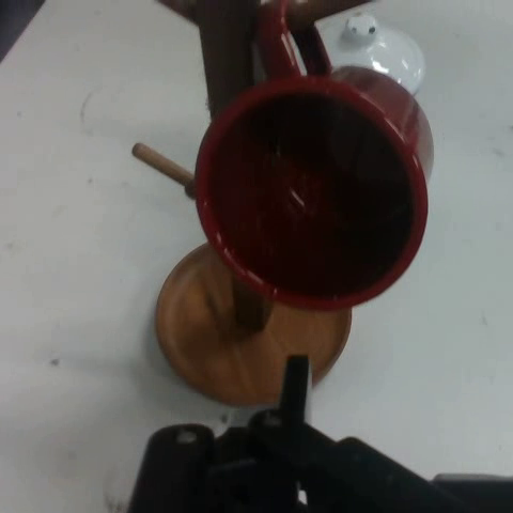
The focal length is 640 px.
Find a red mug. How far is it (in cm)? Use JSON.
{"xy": [314, 166], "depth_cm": 34.0}
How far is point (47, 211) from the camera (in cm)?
56.3
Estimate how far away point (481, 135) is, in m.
0.654
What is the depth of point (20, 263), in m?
0.531
